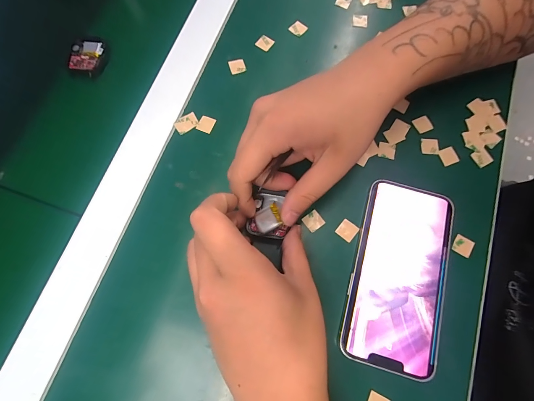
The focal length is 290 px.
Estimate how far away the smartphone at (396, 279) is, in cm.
23.1
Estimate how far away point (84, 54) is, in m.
0.290
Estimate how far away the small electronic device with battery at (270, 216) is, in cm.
23.5
